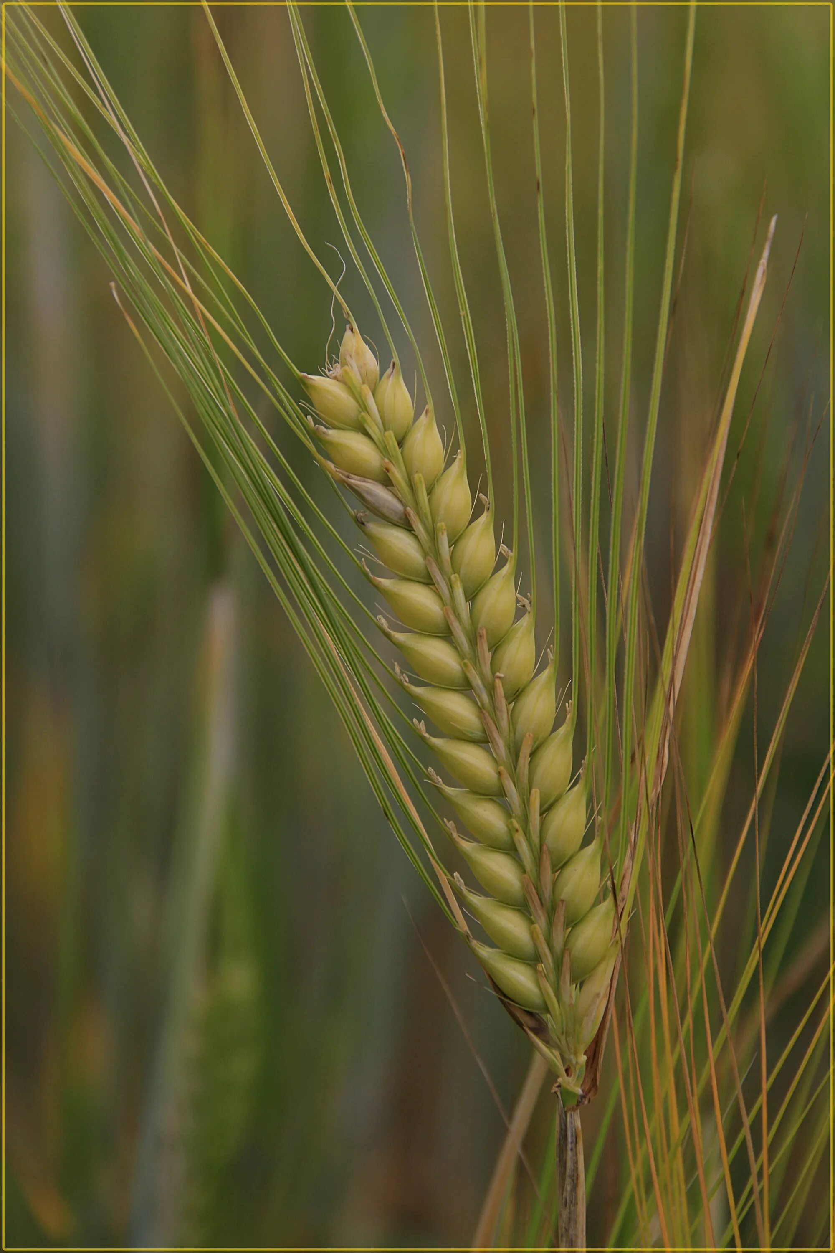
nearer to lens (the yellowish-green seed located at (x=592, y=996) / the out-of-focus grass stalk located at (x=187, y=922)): yellowish-green seed
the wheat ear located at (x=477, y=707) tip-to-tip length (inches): 3
